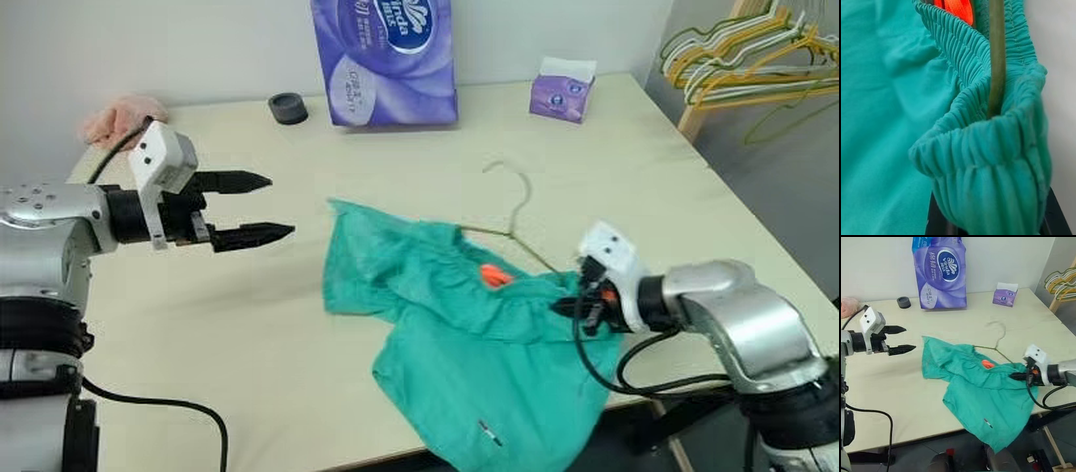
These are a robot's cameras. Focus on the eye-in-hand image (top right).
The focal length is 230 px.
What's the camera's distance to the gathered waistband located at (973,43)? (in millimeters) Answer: ~103 millimeters
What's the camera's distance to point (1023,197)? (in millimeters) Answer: ~61 millimeters
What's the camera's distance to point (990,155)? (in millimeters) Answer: ~61 millimeters
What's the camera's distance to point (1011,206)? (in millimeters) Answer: ~60 millimeters
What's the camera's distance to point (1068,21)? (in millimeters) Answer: ~193 millimeters
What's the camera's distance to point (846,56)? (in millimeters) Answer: ~178 millimeters
